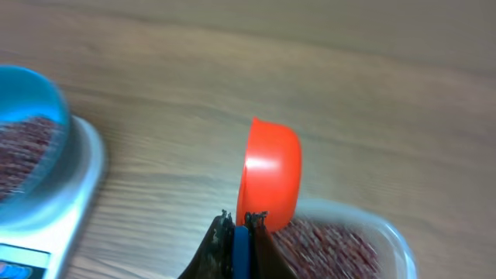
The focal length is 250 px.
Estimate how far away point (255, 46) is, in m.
0.407
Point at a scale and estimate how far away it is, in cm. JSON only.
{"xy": [42, 224], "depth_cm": 27.2}
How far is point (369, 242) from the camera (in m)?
0.253
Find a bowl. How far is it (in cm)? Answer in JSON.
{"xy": [326, 211], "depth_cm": 23.5}
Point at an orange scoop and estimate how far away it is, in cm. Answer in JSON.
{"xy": [269, 188], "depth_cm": 12.1}
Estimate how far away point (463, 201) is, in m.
0.305
